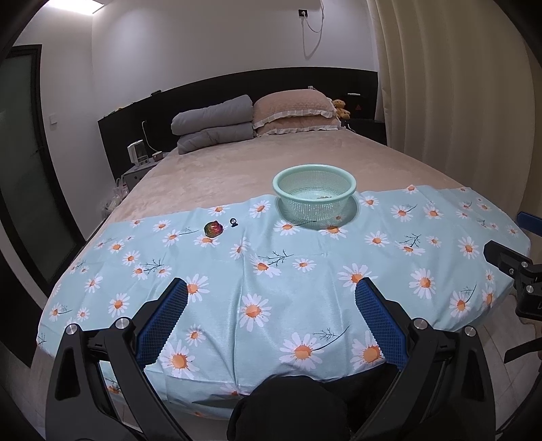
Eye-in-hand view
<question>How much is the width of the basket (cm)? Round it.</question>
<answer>17 cm</answer>
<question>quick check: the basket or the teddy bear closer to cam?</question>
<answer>The basket</answer>
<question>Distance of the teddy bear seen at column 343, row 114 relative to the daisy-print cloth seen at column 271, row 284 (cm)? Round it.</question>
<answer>186 cm</answer>
